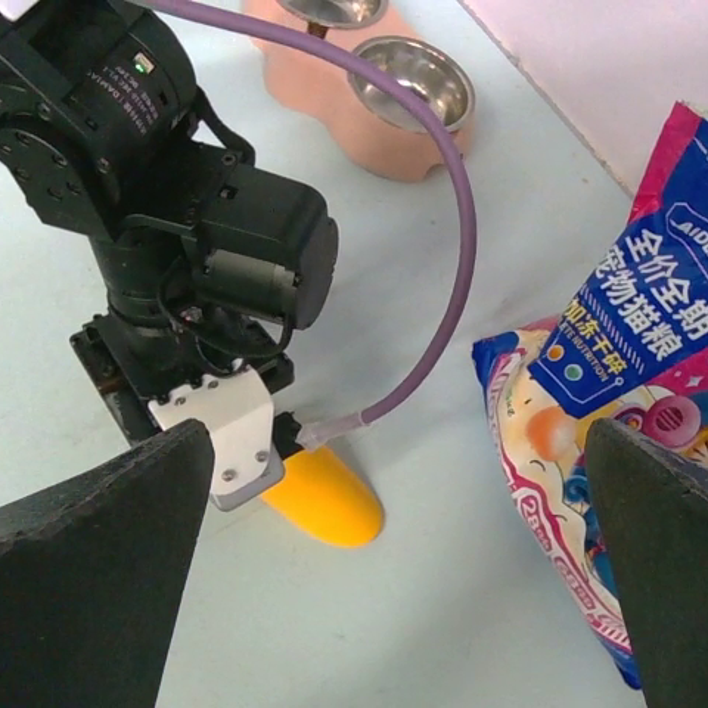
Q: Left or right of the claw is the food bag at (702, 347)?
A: right
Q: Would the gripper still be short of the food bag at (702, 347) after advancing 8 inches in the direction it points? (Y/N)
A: N
